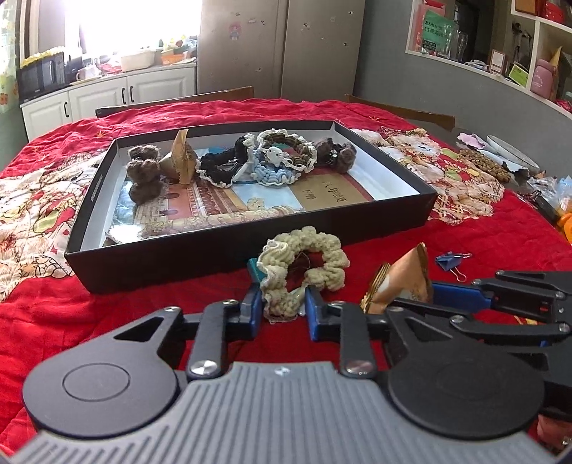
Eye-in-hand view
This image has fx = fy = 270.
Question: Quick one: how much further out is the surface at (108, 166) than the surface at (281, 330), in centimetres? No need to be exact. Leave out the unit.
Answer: 9

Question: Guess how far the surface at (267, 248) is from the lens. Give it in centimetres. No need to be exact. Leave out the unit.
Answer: 16

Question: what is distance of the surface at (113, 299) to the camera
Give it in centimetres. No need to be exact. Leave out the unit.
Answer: 15

